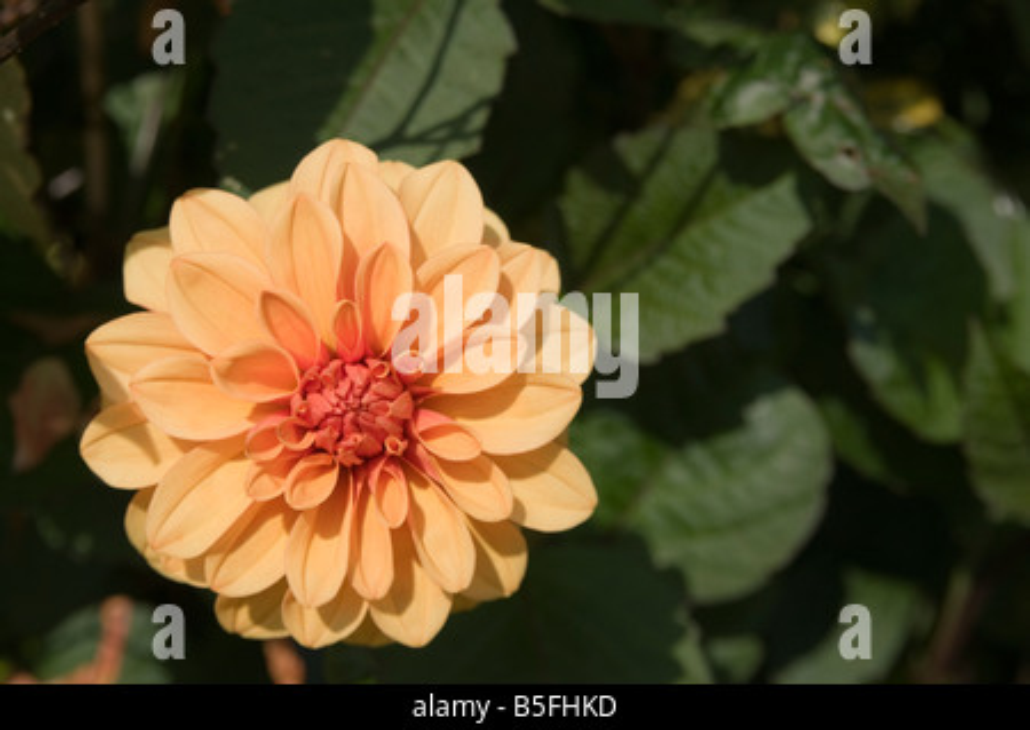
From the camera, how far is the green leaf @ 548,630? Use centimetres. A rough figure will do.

About 42 cm

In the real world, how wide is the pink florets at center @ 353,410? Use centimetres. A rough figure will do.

About 2 cm

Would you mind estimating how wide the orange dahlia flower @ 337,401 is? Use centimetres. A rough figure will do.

About 9 cm

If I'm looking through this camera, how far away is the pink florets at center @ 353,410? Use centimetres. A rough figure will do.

About 35 cm

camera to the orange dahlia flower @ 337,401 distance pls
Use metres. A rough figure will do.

About 0.35 m

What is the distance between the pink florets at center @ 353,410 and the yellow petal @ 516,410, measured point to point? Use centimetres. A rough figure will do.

About 3 cm

